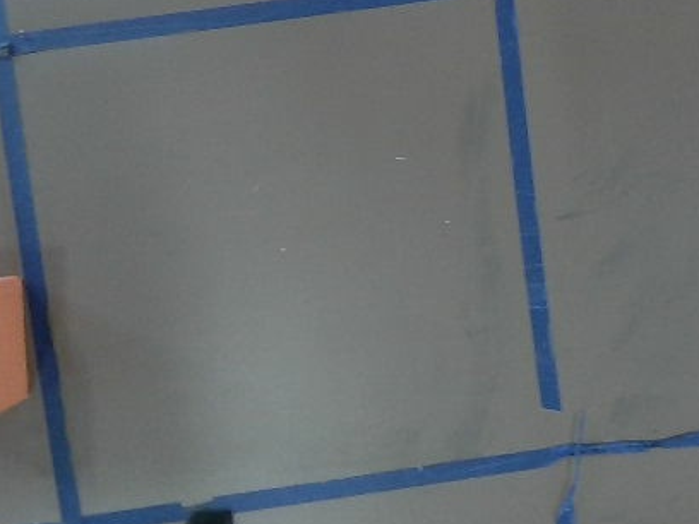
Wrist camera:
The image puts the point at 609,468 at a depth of 396 millimetres.
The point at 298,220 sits 391 millimetres from the camera.
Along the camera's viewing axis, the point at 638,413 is 393 millimetres out.
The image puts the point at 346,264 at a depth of 392 millimetres.
